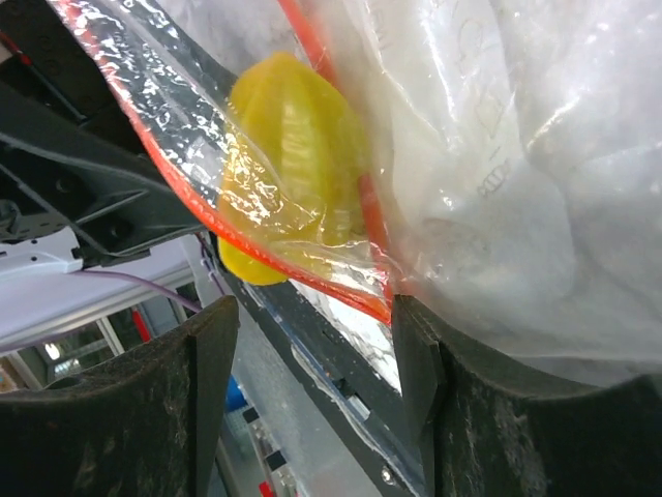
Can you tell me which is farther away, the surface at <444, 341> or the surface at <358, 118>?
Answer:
surface at <358, 118>
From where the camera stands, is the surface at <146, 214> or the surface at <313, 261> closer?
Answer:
surface at <313, 261>
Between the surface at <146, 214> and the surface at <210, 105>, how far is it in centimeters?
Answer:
7.9
